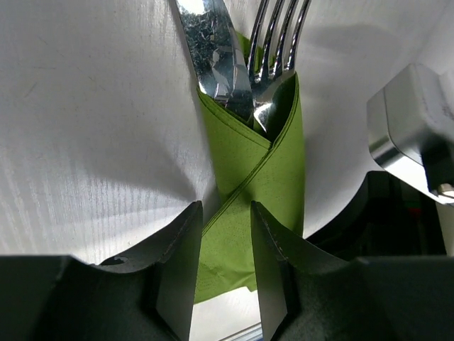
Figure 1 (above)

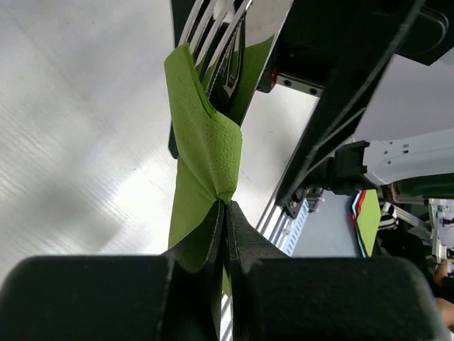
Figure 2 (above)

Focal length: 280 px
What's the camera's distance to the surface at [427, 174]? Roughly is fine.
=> I'd say 409 mm.
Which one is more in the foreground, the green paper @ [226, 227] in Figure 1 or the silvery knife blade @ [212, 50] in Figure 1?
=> The silvery knife blade is closer.
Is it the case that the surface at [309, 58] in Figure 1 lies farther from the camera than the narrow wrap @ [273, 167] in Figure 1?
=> no
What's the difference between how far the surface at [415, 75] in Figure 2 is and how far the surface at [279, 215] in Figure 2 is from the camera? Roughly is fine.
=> The surface at [415, 75] in Figure 2 is farther by 109 mm.
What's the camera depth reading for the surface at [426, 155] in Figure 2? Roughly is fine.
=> 395 mm, roughly.
